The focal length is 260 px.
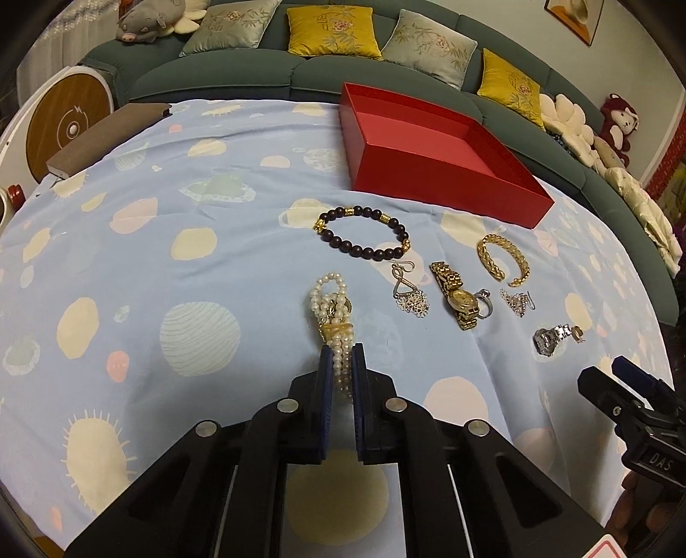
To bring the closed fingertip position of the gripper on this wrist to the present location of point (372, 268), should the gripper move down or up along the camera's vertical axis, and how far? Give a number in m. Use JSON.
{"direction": "up", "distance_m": 0.049}

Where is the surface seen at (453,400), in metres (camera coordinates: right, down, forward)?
(0.064, 0.066, 0.138)

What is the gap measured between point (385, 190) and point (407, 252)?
0.066 m

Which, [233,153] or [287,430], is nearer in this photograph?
[287,430]

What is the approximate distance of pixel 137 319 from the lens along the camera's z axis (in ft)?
0.407

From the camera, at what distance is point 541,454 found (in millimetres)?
120

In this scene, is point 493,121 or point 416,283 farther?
point 493,121

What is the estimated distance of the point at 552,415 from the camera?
138 mm

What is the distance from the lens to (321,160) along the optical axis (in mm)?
249

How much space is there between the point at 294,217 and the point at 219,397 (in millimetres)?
137

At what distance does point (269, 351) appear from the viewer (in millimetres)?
135

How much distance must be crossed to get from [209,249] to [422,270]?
0.497 feet

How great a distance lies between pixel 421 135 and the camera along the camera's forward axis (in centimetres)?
35.3

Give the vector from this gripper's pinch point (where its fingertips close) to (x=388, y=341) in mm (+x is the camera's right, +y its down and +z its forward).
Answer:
(26, -4, 22)

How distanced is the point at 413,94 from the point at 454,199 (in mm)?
770

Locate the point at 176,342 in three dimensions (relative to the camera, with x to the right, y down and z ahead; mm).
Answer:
(-93, 30, 124)

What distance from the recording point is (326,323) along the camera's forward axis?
0.137 meters

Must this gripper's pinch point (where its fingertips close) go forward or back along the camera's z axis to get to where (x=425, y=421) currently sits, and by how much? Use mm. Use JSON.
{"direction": "back", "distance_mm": 65}

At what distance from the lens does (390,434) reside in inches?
2.61

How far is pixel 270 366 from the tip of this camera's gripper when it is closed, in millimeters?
39

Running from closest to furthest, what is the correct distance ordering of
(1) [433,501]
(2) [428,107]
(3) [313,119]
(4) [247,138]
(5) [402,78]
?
1. (1) [433,501]
2. (4) [247,138]
3. (3) [313,119]
4. (2) [428,107]
5. (5) [402,78]

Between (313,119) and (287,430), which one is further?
(313,119)

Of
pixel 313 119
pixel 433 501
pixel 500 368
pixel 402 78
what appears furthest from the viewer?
pixel 402 78

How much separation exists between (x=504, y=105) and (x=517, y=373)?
4.565 feet

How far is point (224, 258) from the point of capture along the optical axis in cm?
16.1

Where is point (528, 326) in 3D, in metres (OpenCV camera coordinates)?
(0.152, 0.031, 0.181)

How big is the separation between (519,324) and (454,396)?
94mm
